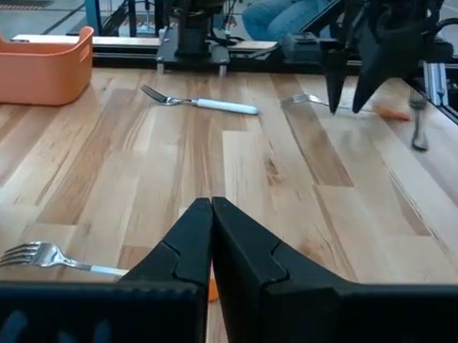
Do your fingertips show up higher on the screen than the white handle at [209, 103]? No.
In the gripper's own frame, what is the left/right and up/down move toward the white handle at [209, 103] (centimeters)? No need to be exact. Right by 3 cm; down by 4 cm.
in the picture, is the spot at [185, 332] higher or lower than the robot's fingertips Lower.
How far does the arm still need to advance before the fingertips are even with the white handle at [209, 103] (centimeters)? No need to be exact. About 39 cm.
